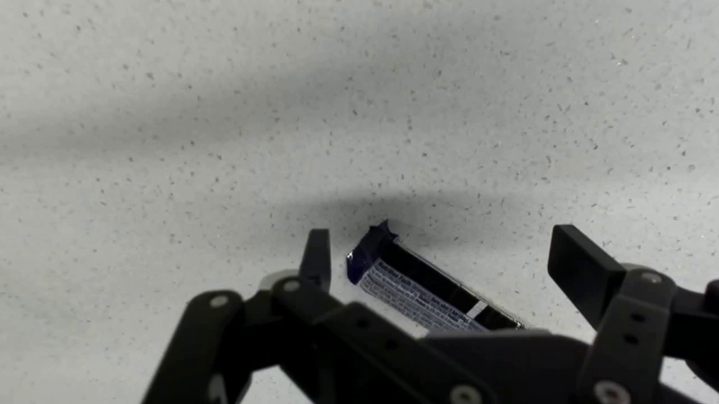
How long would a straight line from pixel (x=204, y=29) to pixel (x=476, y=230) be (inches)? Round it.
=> 7
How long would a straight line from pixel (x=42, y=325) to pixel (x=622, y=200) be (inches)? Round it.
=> 15
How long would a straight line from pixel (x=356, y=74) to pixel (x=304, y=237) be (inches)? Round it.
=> 4
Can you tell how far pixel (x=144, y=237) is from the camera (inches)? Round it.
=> 10
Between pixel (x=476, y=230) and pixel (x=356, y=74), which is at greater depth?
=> pixel (x=476, y=230)
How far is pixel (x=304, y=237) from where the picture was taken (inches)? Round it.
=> 10
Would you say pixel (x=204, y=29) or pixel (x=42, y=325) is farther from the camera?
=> pixel (x=42, y=325)
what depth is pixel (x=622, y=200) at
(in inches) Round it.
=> 9
